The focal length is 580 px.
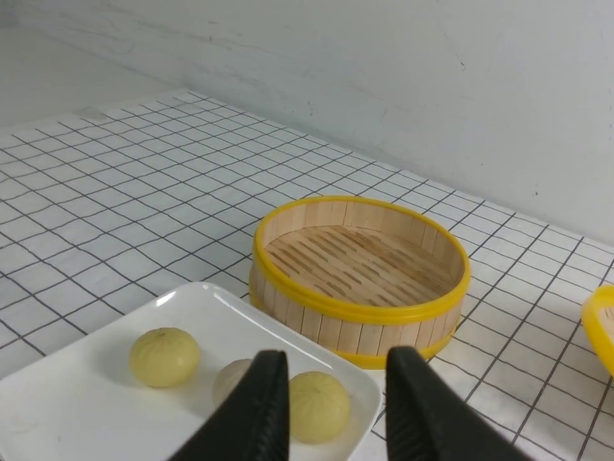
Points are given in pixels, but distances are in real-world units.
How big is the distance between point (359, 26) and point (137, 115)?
1.433 feet

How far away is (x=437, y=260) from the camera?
2.082 feet

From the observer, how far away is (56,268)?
620mm

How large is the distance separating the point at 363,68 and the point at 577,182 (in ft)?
1.218

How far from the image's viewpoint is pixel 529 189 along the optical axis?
847 millimetres

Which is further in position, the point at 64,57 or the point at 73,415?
the point at 64,57

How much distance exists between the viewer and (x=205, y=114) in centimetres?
111.2

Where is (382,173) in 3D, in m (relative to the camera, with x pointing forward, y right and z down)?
(0.940, 0.122, -0.092)

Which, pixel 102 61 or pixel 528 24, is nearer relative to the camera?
pixel 528 24

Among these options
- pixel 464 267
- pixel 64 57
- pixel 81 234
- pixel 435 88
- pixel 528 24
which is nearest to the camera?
pixel 464 267

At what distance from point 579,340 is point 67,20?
131.9 cm

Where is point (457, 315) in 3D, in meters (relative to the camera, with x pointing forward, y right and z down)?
(0.561, 0.146, 0.082)

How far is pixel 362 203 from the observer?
68.8 centimetres

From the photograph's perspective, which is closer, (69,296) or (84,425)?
(84,425)

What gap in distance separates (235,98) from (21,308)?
2.274 feet

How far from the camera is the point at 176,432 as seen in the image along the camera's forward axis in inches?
17.35

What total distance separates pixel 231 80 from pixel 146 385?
2.598 feet

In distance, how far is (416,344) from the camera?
1.737 feet

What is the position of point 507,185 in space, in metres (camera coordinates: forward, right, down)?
(0.866, 0.299, -0.067)

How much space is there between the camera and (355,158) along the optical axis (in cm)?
99.4

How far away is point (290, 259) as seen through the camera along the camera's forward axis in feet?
2.030

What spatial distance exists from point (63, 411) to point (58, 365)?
44mm

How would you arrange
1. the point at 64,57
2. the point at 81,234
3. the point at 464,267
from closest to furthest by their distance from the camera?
the point at 464,267
the point at 81,234
the point at 64,57
